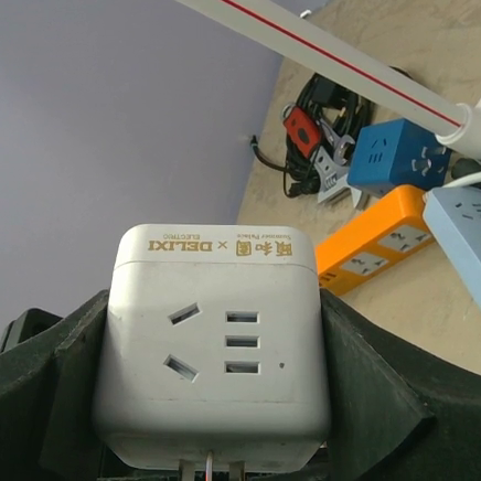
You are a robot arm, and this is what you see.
From the viewpoint of this photo, the orange block is 40.5 cm away.
To fit around the white DELIXI cube socket @ (213, 386), the fingers should spread 5.3 cm.
The white DELIXI cube socket @ (213, 386) has a depth from the camera of 10.8 cm.
